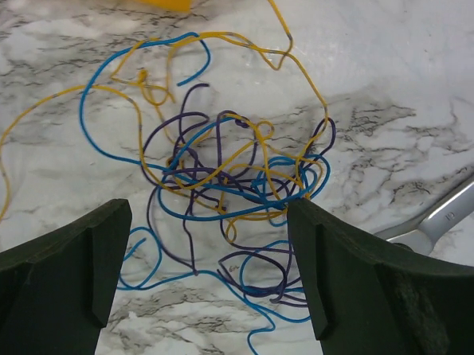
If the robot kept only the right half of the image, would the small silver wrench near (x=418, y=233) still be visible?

yes

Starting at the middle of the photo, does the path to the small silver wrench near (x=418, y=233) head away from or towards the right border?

towards

